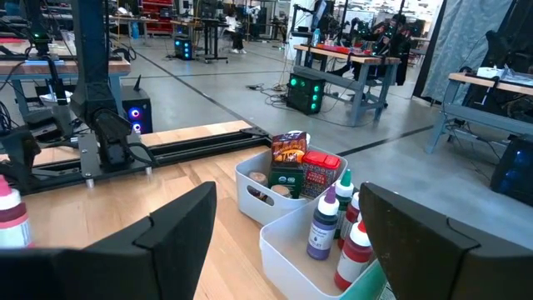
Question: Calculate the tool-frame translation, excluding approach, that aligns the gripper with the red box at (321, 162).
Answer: Right 3.6 inches; down 5.8 inches.

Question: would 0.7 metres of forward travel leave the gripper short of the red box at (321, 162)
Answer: Nope.

